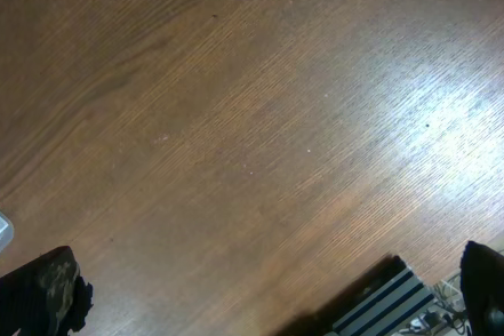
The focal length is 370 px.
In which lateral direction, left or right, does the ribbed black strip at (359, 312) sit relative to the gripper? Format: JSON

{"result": "right"}

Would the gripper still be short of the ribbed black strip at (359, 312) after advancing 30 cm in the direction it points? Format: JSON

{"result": false}

